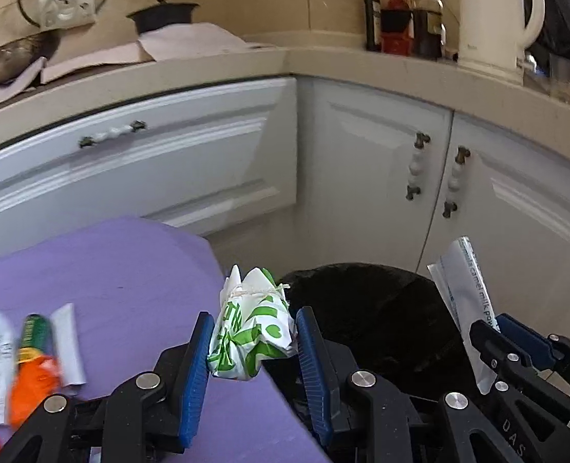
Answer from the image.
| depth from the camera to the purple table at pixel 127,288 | 0.251 meters |
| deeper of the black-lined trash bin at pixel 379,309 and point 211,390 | the black-lined trash bin at pixel 379,309 |
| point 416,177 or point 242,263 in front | point 416,177 |
